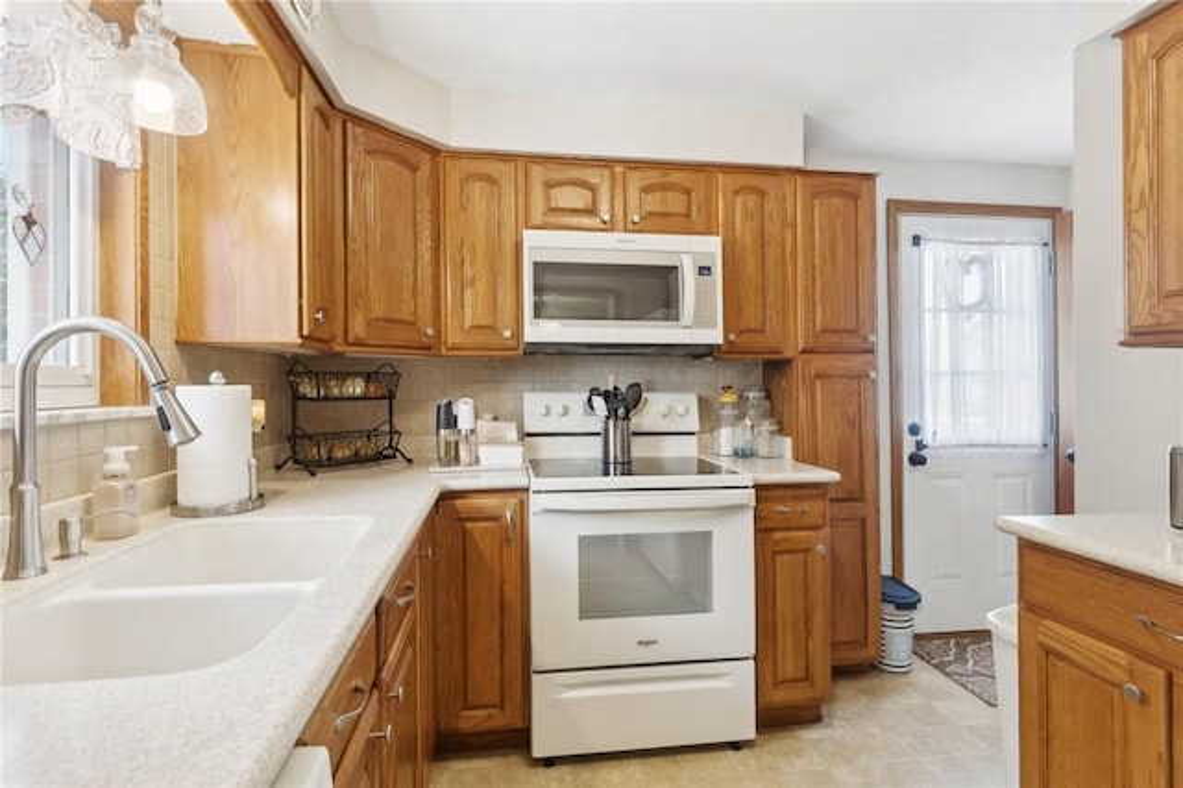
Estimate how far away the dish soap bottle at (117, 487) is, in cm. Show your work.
Edges: (115, 446), (114, 540)
True size ~ 19.6 cm
Size in the image = sqrt((115 - 114)**2 + (540 - 446)**2) = 94 px
Focal length ~ 600 px
Distance = focal length * true size / size in the image = 600 * 19.6 / 94 = 125.1 cm
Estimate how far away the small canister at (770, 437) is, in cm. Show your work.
Edges: (770, 418), (770, 458)
True size ~ 17.5 cm
Size in the image = 458 - 418 = 40 px
Distance = focal length * true size / size in the image = 600 * 17.5 / 40 = 262.5 cm
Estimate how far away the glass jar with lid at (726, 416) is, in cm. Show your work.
Edges: (731, 386), (723, 456)
True size ~ 31.8 cm
Size in the image = sqrt((731 - 723)**2 + (456 - 386)**2) = 70 px
Distance = focal length * true size / size in the image = 600 * 31.8 / 70 = 272.6 cm
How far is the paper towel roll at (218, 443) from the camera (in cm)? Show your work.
Edges: (212, 384), (214, 510)
True size ~ 31.1 cm
Size in the image = sqrt((214 - 212)**2 + (510 - 384)**2) = 126 px
Distance = focal length * true size / size in the image = 600 * 31.1 / 126 = 148.1 cm
